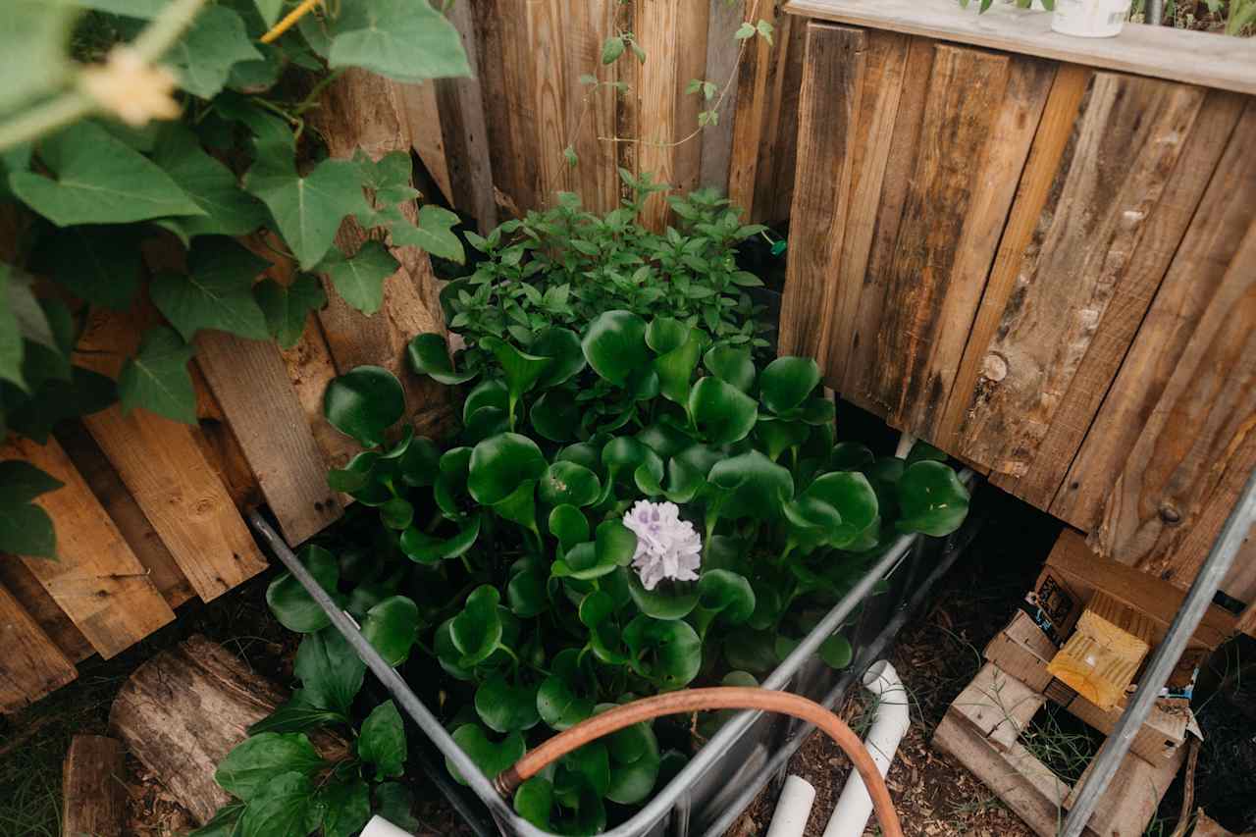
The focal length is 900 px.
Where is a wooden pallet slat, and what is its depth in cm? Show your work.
Position in the image: (92, 559)
Edge pixels: (31, 442), (132, 643)
Apparent size = √((132 − 31)² + (643 − 442)²) = 225 px
True size ≈ 32.8 cm
Depth = focal length × true size ÷ apparent size = 900 × 32.8 ÷ 225 = 131.2 cm
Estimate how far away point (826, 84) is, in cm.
142.6
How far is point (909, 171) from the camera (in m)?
1.396
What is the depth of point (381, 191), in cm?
121.3
